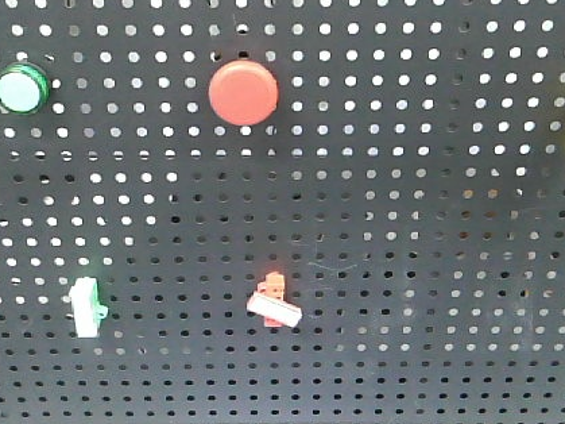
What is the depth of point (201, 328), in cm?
47.1
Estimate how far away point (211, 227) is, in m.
0.43
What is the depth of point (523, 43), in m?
0.39
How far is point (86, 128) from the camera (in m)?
0.40
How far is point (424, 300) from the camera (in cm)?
46.5
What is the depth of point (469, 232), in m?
0.44
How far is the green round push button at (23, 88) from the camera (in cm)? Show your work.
Actual size ≈ 2.9 cm
Opposite edges: (23, 62), (23, 114)
Size in pixels = 114 - 62 = 52 px
Focal length ≈ 660 px
Depth = focal length × actual size / size in pixels = 660 × 2.9 / 52 = 36.8 cm
